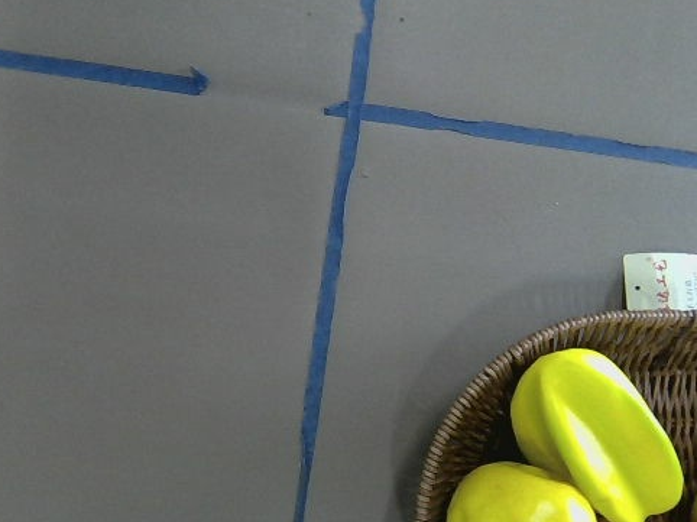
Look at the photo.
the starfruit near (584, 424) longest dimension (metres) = 0.102
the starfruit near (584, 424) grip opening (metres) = 0.056
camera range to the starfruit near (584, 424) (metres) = 0.331
